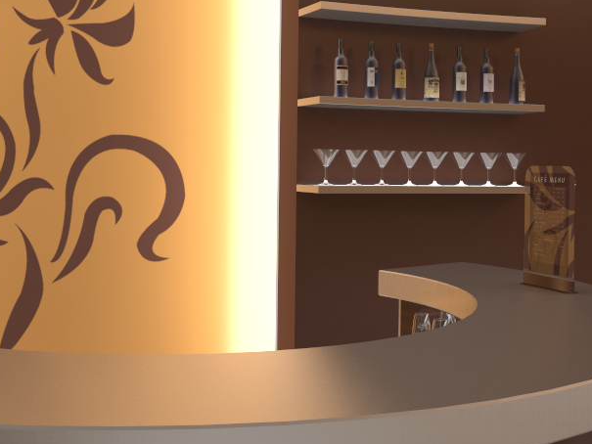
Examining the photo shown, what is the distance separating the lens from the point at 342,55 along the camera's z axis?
4.19m

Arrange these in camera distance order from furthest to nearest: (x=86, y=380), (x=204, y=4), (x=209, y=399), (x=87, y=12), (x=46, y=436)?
1. (x=204, y=4)
2. (x=87, y=12)
3. (x=86, y=380)
4. (x=209, y=399)
5. (x=46, y=436)

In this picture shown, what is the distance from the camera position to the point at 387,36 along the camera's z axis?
14.6 feet

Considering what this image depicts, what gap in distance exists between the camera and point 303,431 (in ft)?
4.61

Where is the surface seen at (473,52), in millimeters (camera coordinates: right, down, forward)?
(945, -907, 4611)

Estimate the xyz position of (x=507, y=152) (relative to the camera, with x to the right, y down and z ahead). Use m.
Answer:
(1.14, -0.38, 4.70)

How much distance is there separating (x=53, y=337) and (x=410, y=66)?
2319 mm

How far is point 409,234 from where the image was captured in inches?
180

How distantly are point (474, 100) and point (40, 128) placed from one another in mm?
2272

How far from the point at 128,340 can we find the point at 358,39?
201 centimetres

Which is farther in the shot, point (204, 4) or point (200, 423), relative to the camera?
point (204, 4)

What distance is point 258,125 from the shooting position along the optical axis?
16.5ft

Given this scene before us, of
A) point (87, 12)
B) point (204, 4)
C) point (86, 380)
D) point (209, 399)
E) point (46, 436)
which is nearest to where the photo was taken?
point (46, 436)

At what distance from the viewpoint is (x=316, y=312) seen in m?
4.39

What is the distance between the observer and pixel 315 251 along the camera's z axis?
437cm

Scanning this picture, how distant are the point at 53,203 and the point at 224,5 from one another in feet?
4.87

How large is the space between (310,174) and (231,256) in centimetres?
91

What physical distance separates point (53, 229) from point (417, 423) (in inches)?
130

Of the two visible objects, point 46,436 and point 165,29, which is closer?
point 46,436

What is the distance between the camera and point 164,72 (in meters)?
4.70

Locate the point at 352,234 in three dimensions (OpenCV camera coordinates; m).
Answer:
(0.29, 0.06, 4.44)

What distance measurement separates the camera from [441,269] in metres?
3.47

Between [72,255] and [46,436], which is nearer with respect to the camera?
[46,436]
